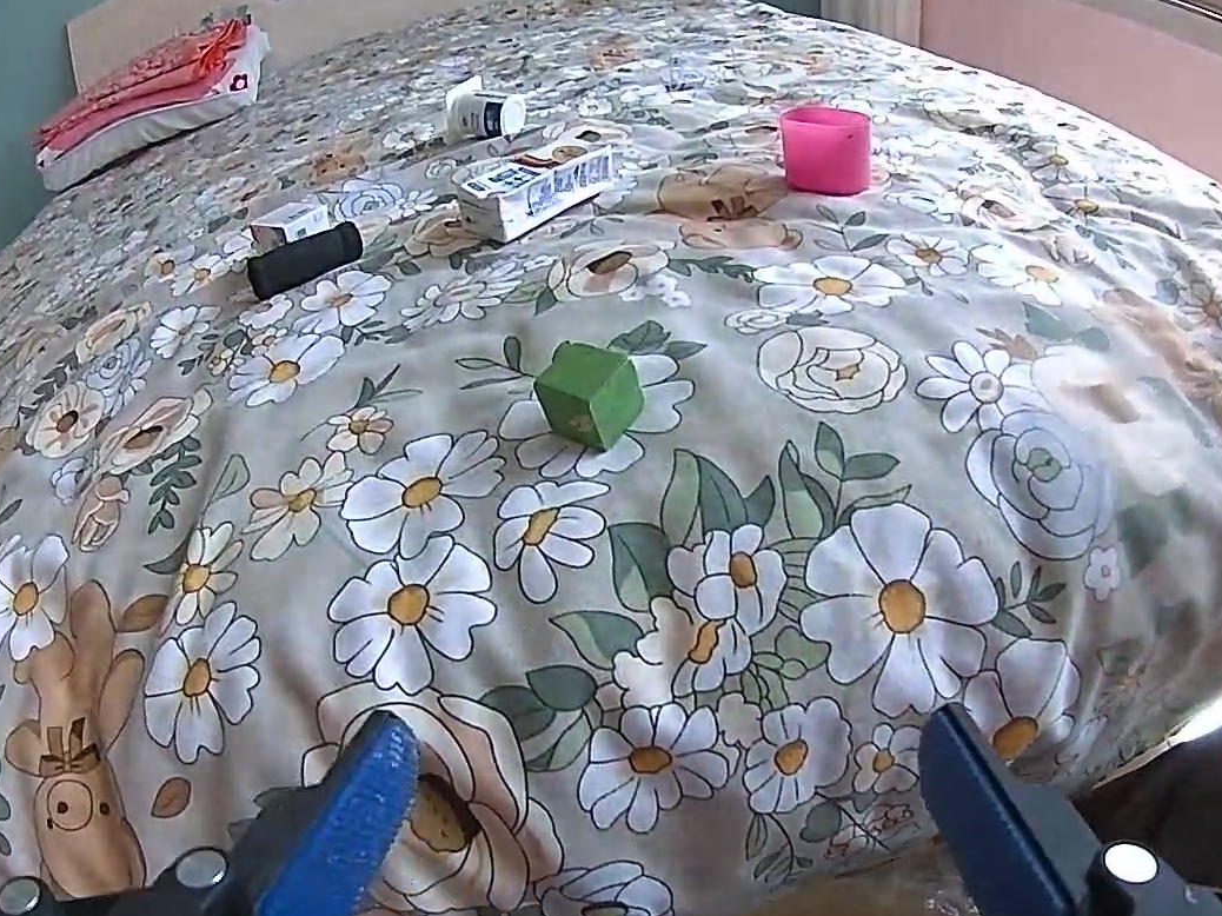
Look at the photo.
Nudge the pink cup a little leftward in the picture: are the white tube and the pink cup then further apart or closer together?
Closer together
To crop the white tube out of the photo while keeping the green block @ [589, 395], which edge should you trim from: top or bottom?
Top
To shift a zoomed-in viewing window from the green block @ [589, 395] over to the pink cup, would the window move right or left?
Right
